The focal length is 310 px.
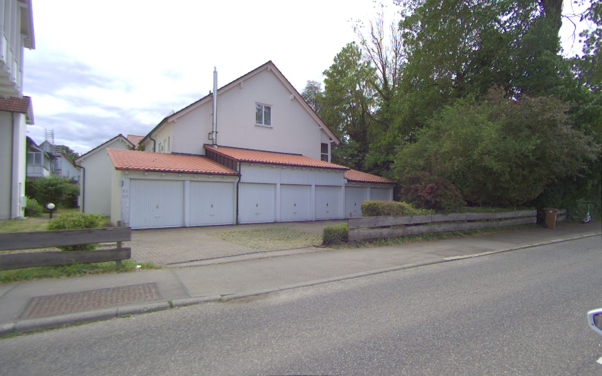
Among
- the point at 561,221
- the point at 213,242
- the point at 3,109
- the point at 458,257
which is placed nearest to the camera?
the point at 458,257

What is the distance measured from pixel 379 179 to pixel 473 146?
1113 cm

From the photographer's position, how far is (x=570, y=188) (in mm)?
16705

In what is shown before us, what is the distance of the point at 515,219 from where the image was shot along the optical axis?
14424 millimetres

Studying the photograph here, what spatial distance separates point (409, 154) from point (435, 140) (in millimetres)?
1132

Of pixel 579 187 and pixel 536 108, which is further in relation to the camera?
pixel 579 187

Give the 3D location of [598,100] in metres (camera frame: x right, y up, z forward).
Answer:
(14.24, 4.18, 14.89)

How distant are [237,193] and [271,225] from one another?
10.6 feet

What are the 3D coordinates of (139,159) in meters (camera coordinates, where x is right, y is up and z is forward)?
(-7.51, 1.38, 14.14)

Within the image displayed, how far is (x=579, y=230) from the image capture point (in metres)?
12.6

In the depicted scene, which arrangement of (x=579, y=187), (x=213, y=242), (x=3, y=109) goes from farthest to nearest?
(x=3, y=109) → (x=579, y=187) → (x=213, y=242)

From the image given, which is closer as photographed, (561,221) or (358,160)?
(561,221)

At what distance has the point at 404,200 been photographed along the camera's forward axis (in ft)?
34.6

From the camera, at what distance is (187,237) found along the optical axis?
34.1 feet

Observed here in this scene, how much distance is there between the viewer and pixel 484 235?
1094 centimetres

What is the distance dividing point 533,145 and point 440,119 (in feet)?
12.4

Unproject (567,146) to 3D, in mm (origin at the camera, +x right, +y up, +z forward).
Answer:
(12378, 1960, 14463)

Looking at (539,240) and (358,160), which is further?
(358,160)

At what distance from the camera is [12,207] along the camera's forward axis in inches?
773

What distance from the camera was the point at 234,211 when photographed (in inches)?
627

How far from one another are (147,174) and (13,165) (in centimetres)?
1316

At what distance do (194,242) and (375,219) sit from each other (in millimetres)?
5618

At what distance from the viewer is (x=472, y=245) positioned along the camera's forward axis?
897 centimetres
